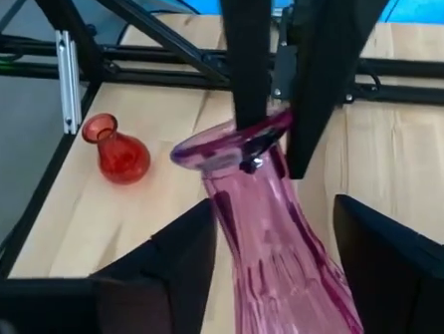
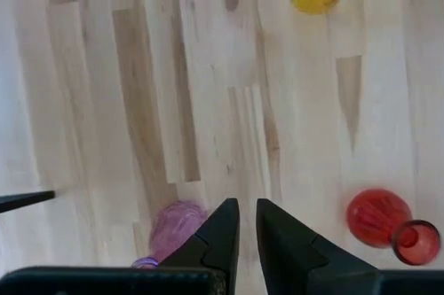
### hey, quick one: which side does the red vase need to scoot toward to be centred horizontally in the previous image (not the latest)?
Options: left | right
right

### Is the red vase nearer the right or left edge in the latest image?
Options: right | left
right

